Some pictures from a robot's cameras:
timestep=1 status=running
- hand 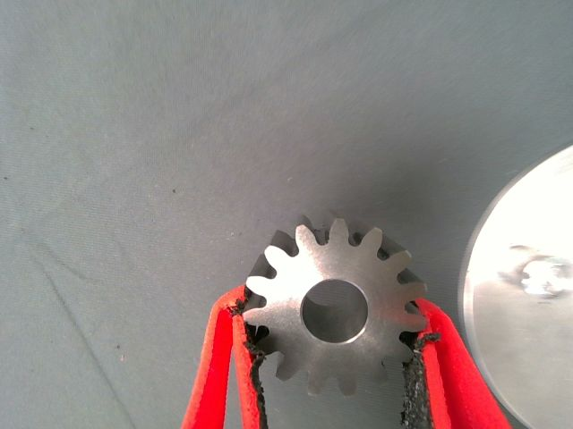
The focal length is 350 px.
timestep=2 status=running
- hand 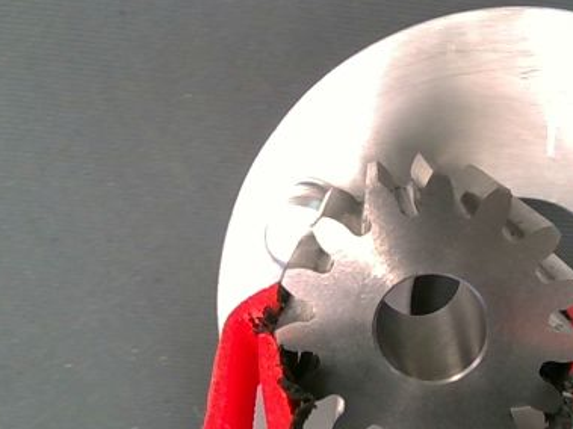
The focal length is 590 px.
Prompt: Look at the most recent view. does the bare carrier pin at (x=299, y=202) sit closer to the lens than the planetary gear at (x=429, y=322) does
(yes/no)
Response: no

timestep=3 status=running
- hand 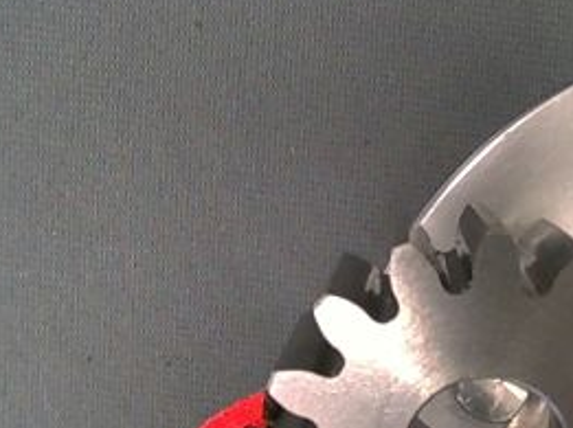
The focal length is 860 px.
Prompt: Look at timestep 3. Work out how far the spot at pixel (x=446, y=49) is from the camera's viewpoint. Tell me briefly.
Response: 127 millimeters from the camera.

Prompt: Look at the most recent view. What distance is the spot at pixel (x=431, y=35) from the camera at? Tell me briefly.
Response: Around 127 millimeters.

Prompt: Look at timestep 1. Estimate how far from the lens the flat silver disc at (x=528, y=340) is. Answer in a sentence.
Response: It's about 139 millimeters away.

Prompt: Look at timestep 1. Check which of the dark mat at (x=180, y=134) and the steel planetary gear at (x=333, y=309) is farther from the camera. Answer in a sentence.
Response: The dark mat lies farther out.

